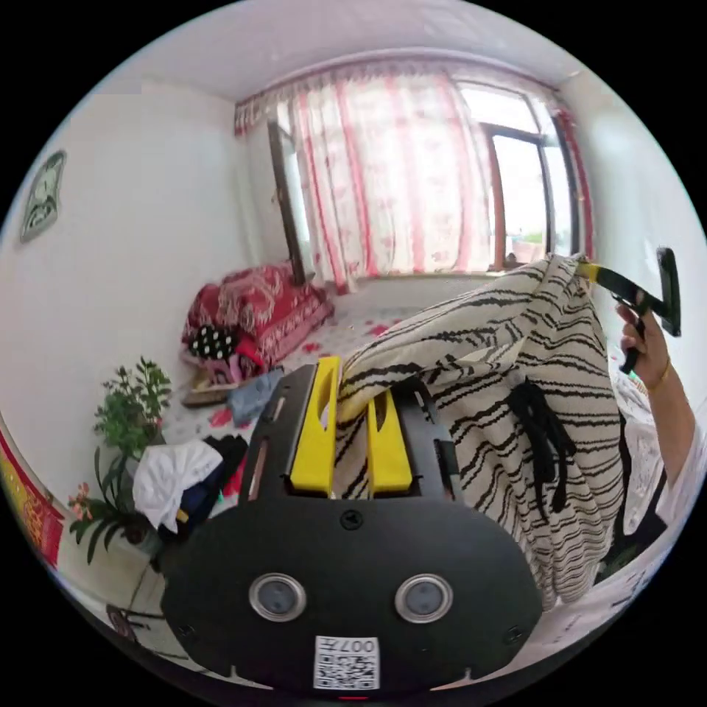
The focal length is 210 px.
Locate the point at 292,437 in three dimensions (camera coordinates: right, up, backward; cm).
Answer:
(-2.4, -3.0, -7.3)

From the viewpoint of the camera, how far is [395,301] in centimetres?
180.7

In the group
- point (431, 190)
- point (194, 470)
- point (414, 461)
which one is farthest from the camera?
point (431, 190)

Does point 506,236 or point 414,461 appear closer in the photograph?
point 414,461

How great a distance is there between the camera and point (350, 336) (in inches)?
60.96

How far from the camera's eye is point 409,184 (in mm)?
1224

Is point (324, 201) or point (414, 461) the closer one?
point (414, 461)

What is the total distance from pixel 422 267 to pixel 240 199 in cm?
178.1

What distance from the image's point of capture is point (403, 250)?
153.9cm

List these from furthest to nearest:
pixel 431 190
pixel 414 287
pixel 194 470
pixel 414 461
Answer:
pixel 414 287 → pixel 431 190 → pixel 194 470 → pixel 414 461

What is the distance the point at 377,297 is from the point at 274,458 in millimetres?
1859

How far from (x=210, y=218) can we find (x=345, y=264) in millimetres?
1218

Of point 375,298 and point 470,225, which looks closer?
point 470,225

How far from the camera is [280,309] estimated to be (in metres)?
1.40

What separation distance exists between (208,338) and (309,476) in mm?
1398

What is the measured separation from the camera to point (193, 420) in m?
0.87

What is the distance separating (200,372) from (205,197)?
137.6 centimetres

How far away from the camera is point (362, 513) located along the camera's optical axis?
4.7 centimetres

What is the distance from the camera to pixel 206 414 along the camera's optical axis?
35.95 inches

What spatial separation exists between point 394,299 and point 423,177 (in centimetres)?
106.3

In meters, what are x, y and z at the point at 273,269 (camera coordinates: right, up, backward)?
(-0.608, 0.653, -1.384)

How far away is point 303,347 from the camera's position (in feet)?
4.90

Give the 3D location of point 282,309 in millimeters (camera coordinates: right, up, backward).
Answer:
(-527, 349, -1412)
